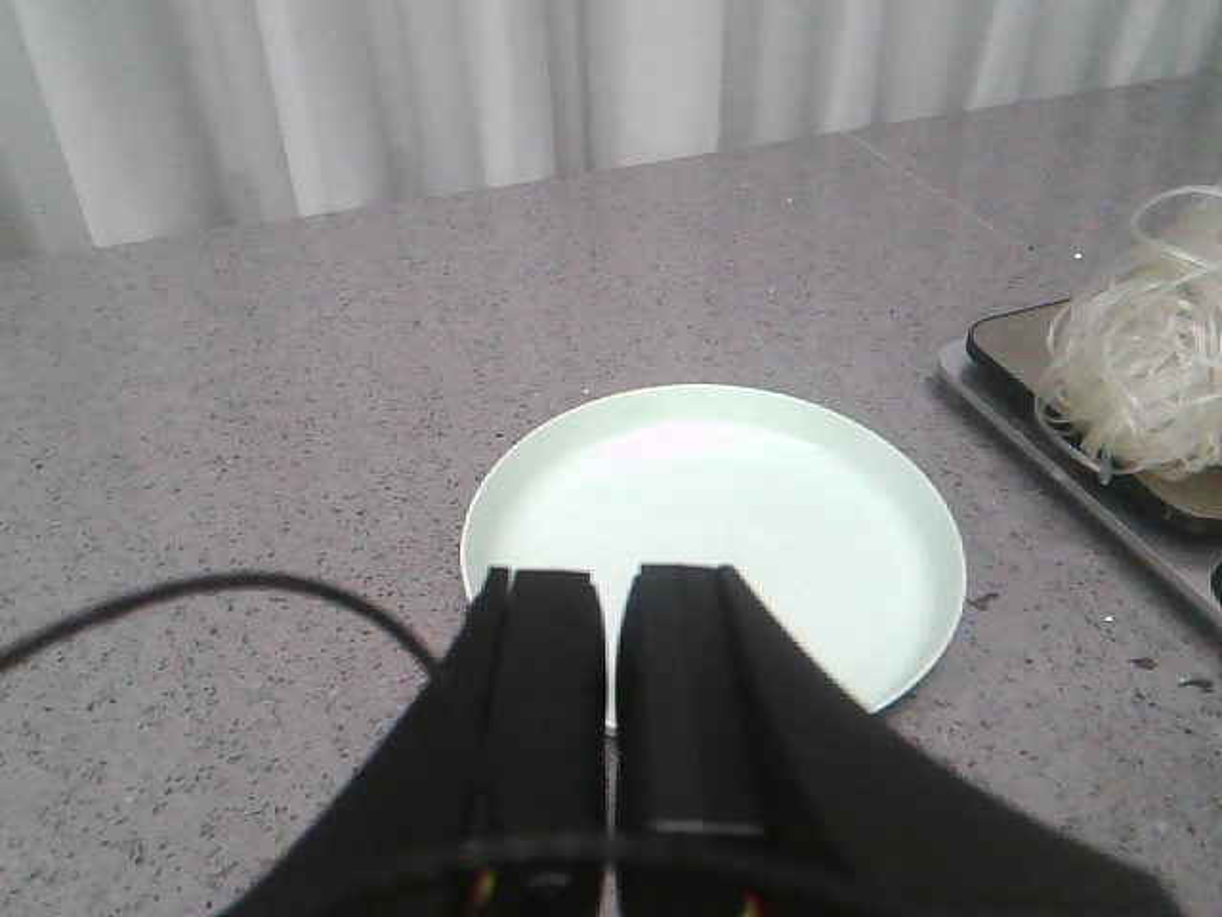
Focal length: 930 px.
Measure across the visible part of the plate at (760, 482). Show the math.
Physical size ≈ 18.3 cm
Edge pixels: (470, 505), (965, 570)
Apparent size = √((965 − 470)² + (570 − 505)²) = 499 px
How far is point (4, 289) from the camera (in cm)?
55.1
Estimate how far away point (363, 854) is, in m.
0.07
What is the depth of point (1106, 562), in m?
0.35
